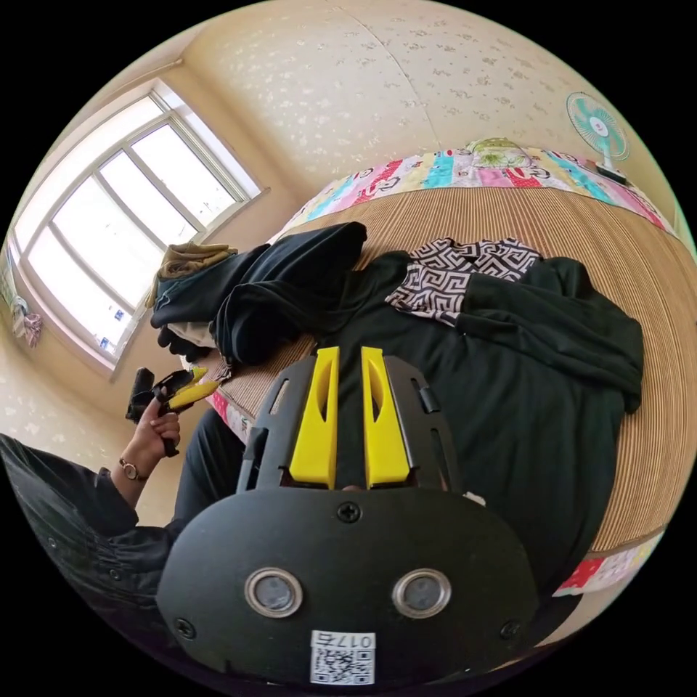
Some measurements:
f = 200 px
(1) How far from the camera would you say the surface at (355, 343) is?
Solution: 13.3 in
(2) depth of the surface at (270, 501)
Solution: 1.8 in
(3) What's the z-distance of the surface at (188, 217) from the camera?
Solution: 42.7 in
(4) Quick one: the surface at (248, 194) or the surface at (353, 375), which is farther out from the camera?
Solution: the surface at (248, 194)
